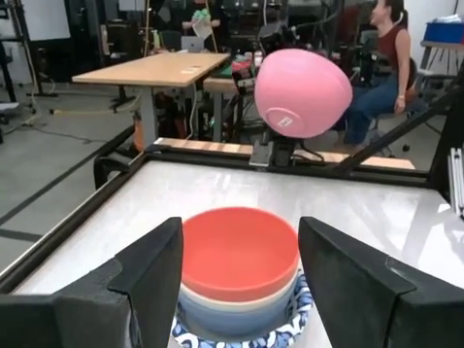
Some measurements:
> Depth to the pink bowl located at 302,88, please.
39.8cm.
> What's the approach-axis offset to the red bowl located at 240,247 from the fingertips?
26.1cm.
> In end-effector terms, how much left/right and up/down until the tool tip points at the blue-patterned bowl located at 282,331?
Right: 6.2cm / down: 20.3cm.
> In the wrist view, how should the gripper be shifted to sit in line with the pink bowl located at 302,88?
Right: 10.3cm / up: 2.5cm.
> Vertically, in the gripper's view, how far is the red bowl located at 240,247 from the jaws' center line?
Down: 17.2cm.
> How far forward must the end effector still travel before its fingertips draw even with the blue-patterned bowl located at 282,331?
15.1cm.
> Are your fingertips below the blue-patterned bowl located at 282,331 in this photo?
No.
